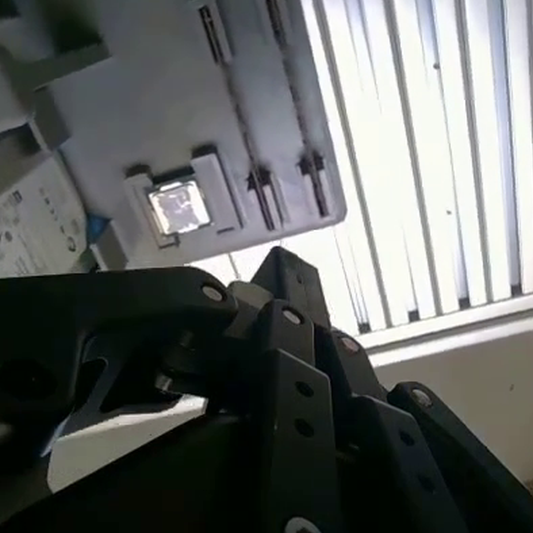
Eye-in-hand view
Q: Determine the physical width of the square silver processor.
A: 35 mm.
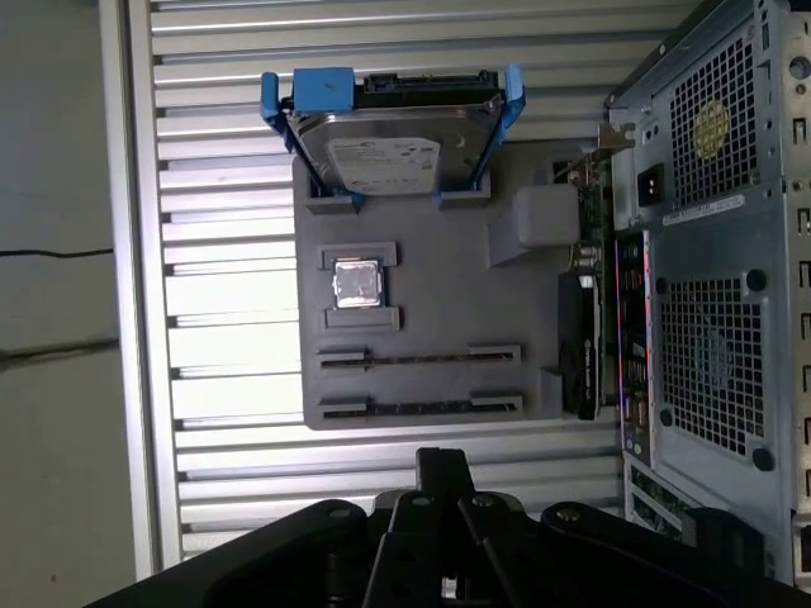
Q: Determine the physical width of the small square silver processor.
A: 34 mm.
